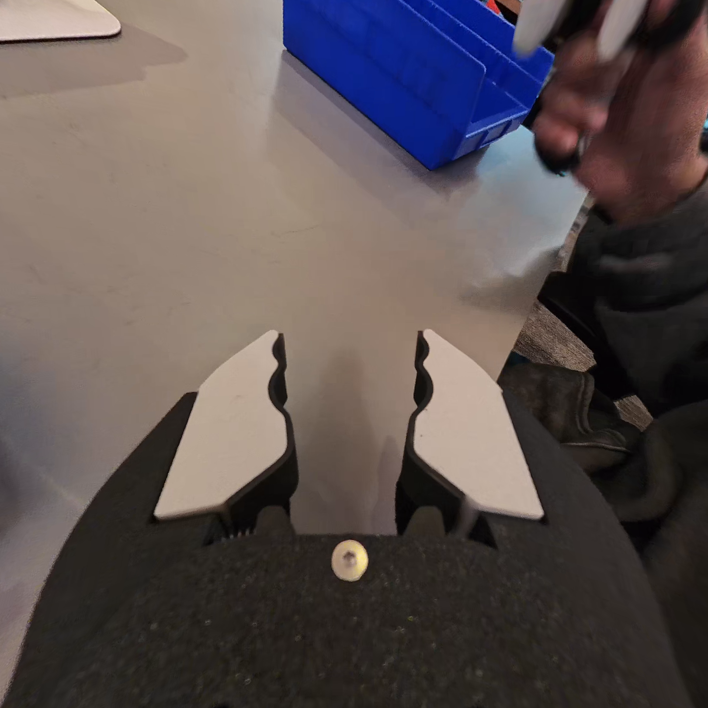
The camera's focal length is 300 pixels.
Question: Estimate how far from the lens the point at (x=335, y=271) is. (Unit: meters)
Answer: Somewhere near 0.241 meters.

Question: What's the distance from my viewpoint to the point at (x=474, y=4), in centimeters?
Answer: The point at (x=474, y=4) sits about 38.8 centimeters away.

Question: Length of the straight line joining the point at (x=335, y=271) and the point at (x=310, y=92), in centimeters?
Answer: They're about 27.7 centimeters apart.

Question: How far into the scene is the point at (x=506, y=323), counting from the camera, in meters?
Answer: I'd say 0.275 meters.

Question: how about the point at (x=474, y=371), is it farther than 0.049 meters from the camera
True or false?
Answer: true

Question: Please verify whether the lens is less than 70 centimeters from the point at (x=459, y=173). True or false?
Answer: true

